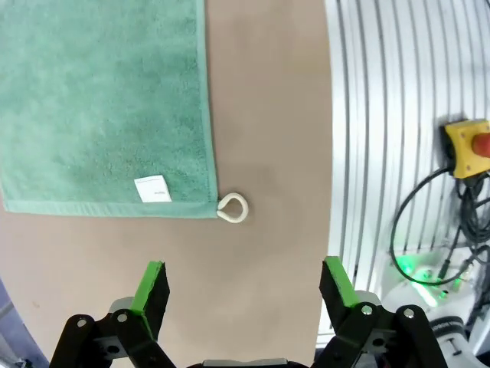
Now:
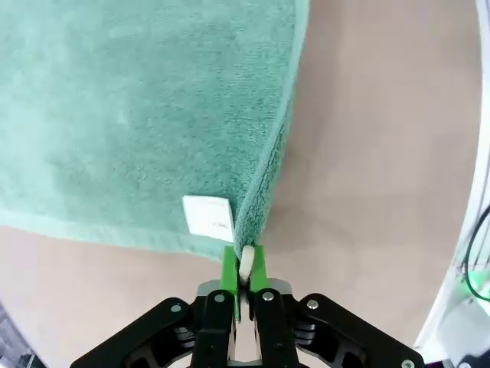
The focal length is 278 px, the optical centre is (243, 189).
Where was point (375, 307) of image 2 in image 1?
[273, 261]
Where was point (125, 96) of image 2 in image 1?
[103, 120]
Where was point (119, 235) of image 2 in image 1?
[99, 208]
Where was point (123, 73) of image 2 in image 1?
[102, 105]
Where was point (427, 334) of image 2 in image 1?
hidden
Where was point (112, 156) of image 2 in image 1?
[96, 156]
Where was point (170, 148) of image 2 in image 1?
[128, 149]
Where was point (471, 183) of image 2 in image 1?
[329, 163]
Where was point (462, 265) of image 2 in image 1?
[390, 250]
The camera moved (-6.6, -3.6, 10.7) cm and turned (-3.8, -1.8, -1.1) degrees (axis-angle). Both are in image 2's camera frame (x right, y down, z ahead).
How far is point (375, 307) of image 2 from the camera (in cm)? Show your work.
In image 1: (273, 261)
Lens distortion: too large to triangulate
Depth by eye ~ 19.4 cm
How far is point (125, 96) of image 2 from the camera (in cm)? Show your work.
In image 1: (103, 120)
Lens distortion: too large to triangulate
Depth by eye ~ 15.9 cm
